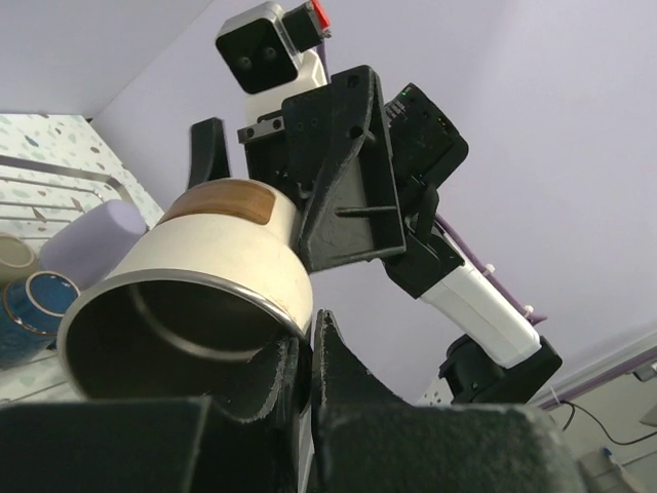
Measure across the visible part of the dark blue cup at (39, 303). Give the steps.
True size ≈ 7.3 cm
Edge pixels: (39, 272), (39, 351)
Size in pixels = 351 - 272 = 79 px
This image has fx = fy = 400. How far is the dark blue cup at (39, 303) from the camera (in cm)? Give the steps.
Depth = focal length · true size / size in pixels = 400 · 7.3 / 79 = 37.0 cm
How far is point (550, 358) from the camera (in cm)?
44.9
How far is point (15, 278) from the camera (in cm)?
37.2
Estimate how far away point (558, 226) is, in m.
0.755
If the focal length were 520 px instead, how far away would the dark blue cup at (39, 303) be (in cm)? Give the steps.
Depth = focal length · true size / size in pixels = 520 · 7.3 / 79 = 48.1 cm
